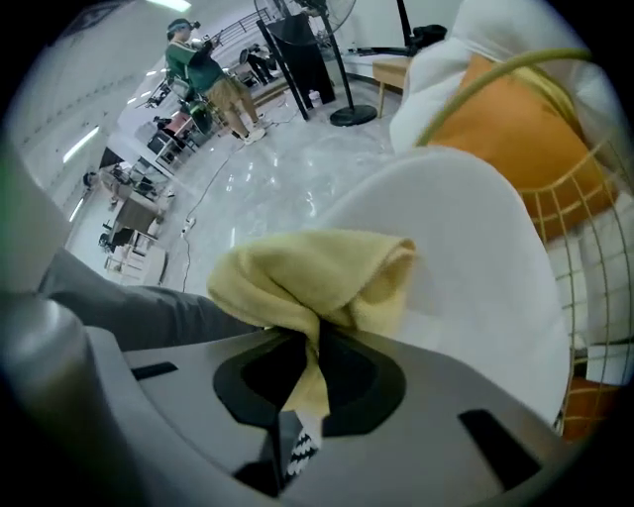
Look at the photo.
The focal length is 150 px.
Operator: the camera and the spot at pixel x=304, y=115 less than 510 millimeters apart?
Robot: no
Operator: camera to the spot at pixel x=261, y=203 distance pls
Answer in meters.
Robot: approximately 0.93 meters
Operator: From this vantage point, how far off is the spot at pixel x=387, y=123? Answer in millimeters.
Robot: approximately 864 millimeters
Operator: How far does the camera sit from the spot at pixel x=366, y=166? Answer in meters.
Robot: approximately 0.77 meters
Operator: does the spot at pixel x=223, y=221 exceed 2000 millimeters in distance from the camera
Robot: no
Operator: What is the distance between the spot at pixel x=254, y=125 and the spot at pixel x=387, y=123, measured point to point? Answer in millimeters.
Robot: approximately 1461 millimeters
